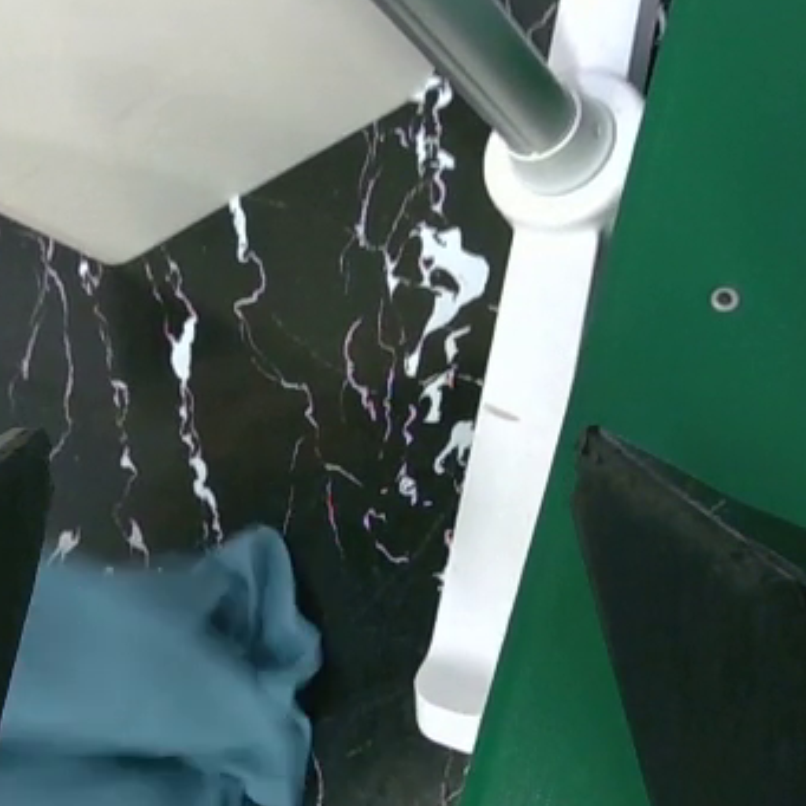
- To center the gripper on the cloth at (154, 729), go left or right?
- Left, I think.
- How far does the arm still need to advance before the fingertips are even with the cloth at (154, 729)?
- 1.4cm.
